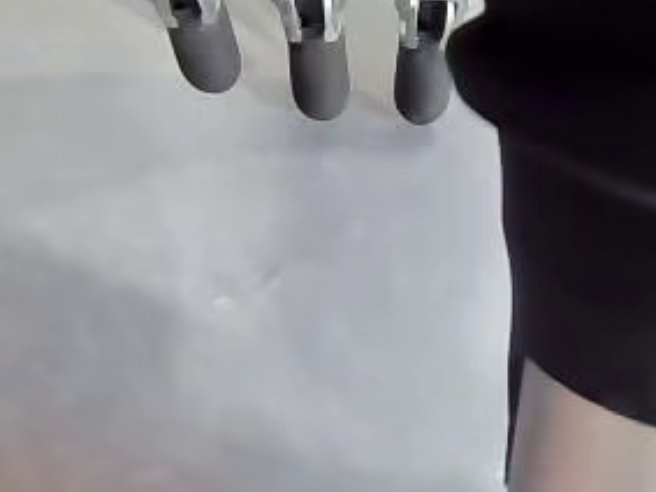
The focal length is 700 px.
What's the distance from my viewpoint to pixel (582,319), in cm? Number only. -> 5.9
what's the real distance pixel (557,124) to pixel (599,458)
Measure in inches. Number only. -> 1.3
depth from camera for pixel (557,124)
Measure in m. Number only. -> 0.052
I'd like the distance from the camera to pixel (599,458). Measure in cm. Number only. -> 6.5
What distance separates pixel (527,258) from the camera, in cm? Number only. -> 6.4
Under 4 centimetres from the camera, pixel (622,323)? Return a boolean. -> false
